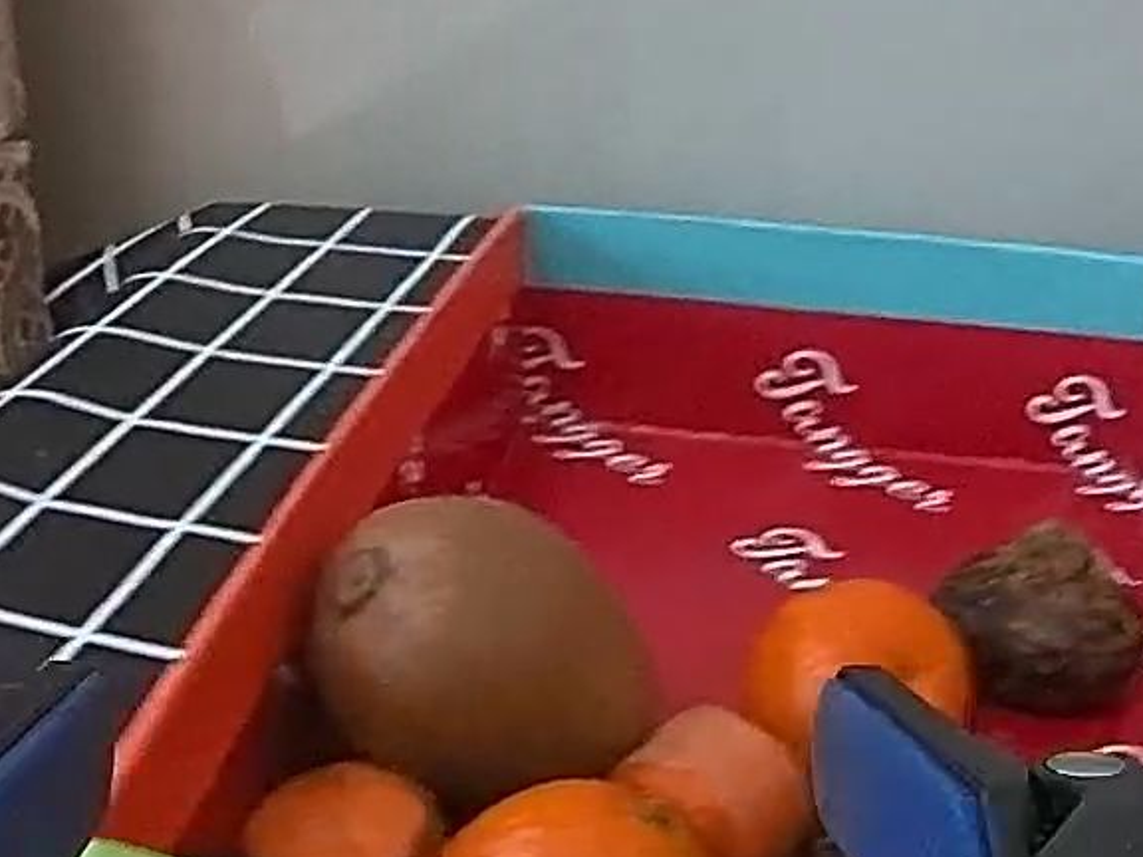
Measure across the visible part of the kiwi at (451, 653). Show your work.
Real size ≈ 4.9 cm
Edges: (320, 694), (620, 602)
Apparent size = √((620 - 320)² + (694 - 602)²) = 314 px
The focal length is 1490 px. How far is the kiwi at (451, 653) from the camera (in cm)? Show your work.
Distance = focal length × real size / apparent size = 1490 × 4.9 / 314 = 23.3 cm
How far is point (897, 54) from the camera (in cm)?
51.5
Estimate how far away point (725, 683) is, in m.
0.274
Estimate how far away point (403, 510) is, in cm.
23.0
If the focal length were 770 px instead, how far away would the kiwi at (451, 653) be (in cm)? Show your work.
Distance = focal length × real size / apparent size = 770 × 4.9 / 314 = 12.0 cm
